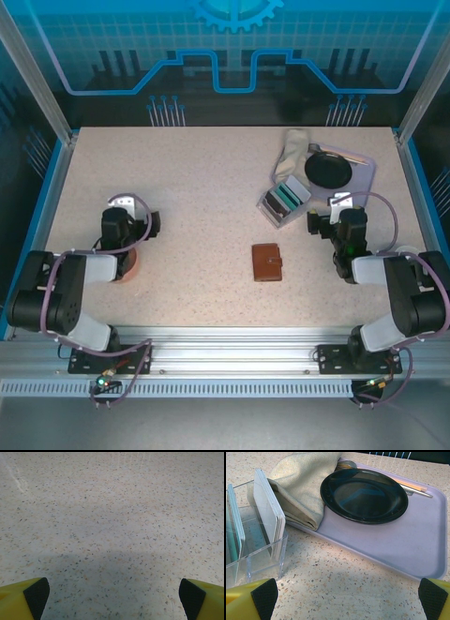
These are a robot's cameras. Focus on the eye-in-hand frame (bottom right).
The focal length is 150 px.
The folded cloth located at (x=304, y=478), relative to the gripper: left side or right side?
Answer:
left
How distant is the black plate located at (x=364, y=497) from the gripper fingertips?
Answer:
19.3 centimeters
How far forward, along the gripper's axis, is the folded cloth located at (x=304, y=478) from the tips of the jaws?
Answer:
19.2 centimeters
